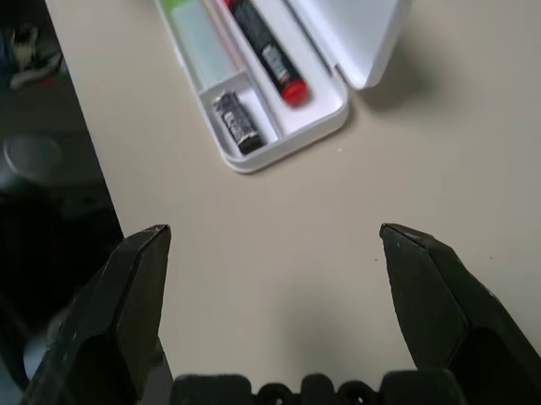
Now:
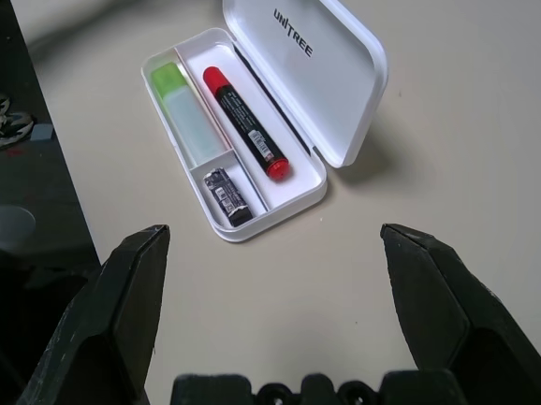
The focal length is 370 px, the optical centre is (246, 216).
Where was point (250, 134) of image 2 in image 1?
[265, 51]
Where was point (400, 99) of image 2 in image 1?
[444, 4]
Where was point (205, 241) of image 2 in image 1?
[214, 171]
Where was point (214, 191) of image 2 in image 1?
[224, 116]
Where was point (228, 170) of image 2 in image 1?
[240, 94]
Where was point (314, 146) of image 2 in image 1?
[336, 64]
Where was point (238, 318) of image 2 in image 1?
[245, 251]
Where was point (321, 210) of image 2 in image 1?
[340, 138]
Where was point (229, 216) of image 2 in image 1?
[239, 144]
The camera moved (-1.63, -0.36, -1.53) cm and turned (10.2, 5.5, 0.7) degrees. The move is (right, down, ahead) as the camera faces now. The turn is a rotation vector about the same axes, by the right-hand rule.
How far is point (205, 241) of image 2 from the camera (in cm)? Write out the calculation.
Match in image 1: (214, 171)
Lens distortion: small
Without the rotation = (214, 171) rotated by (-10.2, -5.5, -0.7) degrees = (178, 238)
Disparity in x = 178 - 205 = -27 px
Pixels from centre = 178 - 246 = -68 px
Depth = (focal length × move right - pixels from centre × move ahead) / disparity = (370 × (-1.63) - (-68) × (-1.53)) / (-27) = (-603.1 - 104.04) / (-27) = -707.14 / (-27) = 26.2 cm
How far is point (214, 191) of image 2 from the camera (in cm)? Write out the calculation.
Match in image 1: (224, 116)
Lens distortion: small
Without the rotation = (224, 116) rotated by (-10.2, -5.5, -0.7) degrees = (188, 184)
Disparity in x = 188 - 214 = -26 px
Pixels from centre = 188 - 246 = -58 px
Depth = (focal length × move right - pixels from centre × move ahead) / disparity = (370 × (-1.63) - (-58) × (-1.53)) / (-26) = (-603.1 - 88.74) / (-26) = -691.84 / (-26) = 26.6 cm
